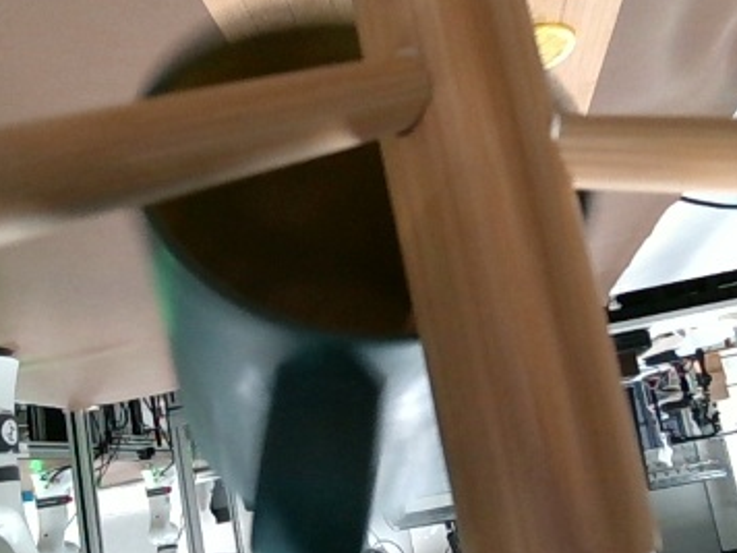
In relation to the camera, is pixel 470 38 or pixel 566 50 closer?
pixel 470 38

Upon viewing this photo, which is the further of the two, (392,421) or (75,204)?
(392,421)

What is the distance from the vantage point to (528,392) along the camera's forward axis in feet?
0.319

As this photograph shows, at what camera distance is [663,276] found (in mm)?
1569

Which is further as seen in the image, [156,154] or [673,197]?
[673,197]

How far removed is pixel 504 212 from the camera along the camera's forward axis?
102 millimetres

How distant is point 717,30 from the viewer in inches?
22.99

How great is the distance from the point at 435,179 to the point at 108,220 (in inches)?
27.16

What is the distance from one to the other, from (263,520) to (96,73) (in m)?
0.440

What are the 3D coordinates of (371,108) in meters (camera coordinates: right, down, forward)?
(0.000, -0.021, 0.101)

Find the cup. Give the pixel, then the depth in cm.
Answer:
(232,367), 11.9 cm

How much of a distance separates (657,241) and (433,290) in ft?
4.113

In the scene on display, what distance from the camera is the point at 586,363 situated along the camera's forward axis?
99 mm

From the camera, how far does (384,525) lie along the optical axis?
0.137 metres

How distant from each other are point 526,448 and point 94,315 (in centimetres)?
103.4

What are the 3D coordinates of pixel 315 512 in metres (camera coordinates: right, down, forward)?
(-0.009, 0.038, 0.127)

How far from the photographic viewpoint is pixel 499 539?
9.6 centimetres

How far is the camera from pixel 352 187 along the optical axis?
0.120 meters
